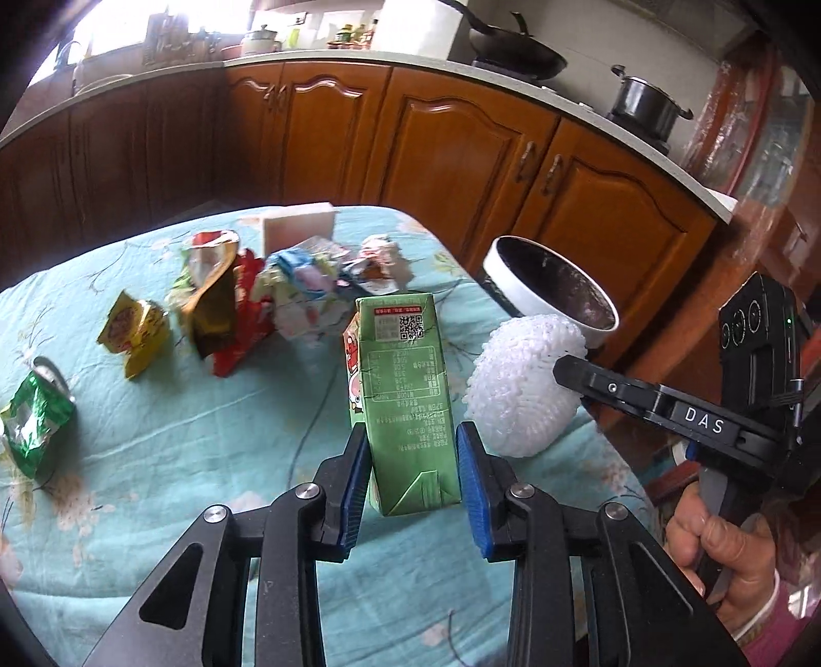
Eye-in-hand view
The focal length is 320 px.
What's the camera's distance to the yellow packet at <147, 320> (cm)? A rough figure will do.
About 17 cm from the camera.

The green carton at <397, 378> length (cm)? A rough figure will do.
Somewhere around 8 cm.

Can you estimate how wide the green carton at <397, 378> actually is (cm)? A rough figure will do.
Roughly 4 cm.

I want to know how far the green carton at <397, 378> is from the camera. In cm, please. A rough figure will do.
Approximately 12 cm.

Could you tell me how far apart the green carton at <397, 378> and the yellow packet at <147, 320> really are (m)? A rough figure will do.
Straight line: 0.20 m.

